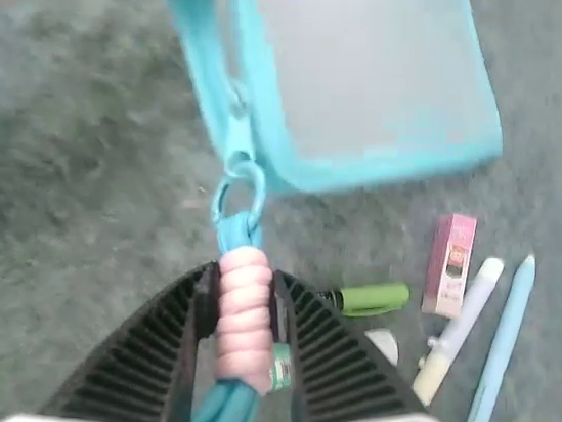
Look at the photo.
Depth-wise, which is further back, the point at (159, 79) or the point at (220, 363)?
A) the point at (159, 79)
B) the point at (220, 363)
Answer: A) the point at (159, 79)
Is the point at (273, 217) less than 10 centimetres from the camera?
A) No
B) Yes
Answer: A) No
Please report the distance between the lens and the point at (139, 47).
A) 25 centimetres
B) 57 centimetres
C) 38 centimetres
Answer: A) 25 centimetres
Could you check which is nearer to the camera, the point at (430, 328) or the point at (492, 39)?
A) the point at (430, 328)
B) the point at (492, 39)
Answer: A) the point at (430, 328)
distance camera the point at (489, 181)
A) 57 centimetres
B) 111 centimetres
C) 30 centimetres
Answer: C) 30 centimetres
